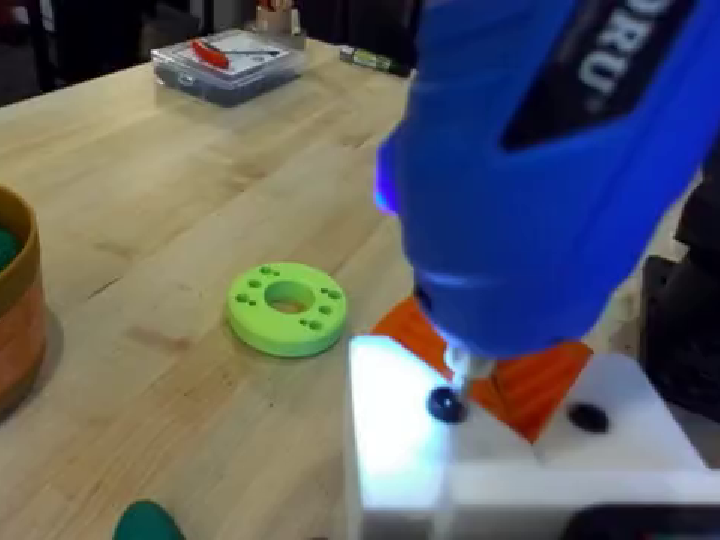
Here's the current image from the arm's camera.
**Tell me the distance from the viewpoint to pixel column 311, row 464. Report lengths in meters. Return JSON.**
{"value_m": 0.314}

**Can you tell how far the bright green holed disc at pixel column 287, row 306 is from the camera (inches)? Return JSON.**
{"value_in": 16.3}

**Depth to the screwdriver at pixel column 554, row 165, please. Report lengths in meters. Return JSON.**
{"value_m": 0.079}

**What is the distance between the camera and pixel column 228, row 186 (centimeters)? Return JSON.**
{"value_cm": 54.5}

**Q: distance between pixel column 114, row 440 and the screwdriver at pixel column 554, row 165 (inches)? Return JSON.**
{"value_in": 11.8}

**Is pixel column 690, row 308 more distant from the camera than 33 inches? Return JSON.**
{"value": false}

